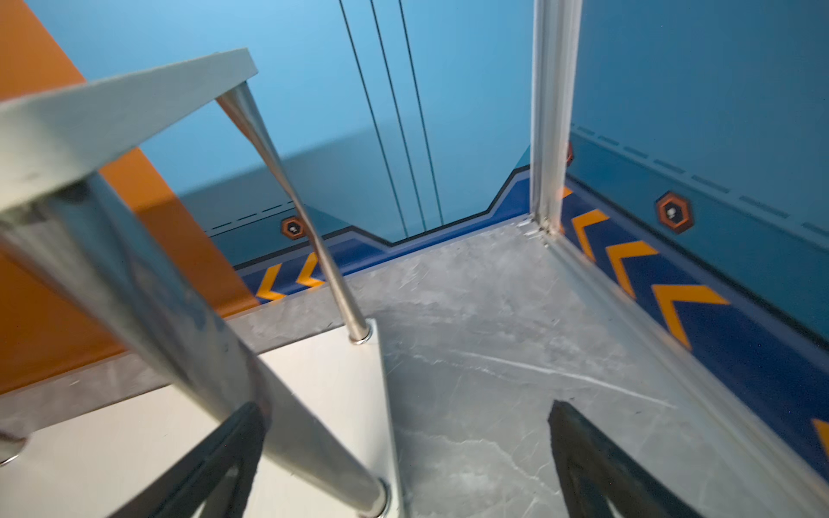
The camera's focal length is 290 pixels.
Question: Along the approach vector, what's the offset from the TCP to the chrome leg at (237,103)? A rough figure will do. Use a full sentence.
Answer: The gripper's remaining advance to be level with the chrome leg at (237,103) is 6 inches.

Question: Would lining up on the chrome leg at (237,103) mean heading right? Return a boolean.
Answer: False

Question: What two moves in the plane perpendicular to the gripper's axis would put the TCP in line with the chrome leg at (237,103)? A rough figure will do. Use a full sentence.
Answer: In the tool frame, pointing the fingers straight at the chrome leg at (237,103) calls for a shift of 5 inches left and 3 inches up.

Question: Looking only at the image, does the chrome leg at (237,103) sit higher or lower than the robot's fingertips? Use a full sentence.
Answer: In the image, the chrome leg at (237,103) appears higher than the robot's fingertips.

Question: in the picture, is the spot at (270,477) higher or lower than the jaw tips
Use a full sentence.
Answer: The spot at (270,477) is lower in the picture.

